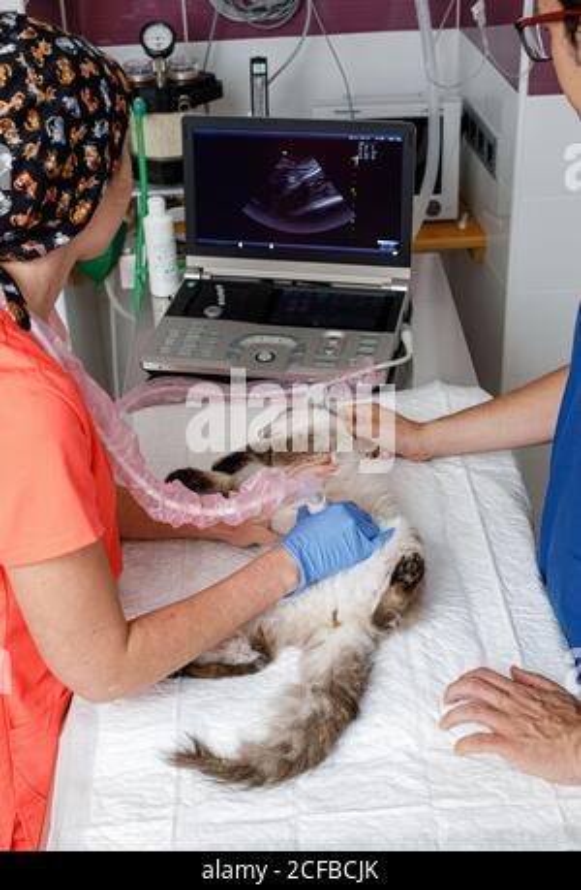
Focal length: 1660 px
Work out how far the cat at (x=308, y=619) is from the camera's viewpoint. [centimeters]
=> Its depth is about 229 cm.
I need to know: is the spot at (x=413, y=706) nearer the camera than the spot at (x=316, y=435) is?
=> Yep
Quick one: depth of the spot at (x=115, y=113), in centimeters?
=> I'd estimate 220 cm.
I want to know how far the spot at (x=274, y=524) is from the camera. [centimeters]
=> The spot at (x=274, y=524) sits about 246 cm away.
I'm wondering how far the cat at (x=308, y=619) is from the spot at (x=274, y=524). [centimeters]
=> Roughly 22 cm in a straight line.
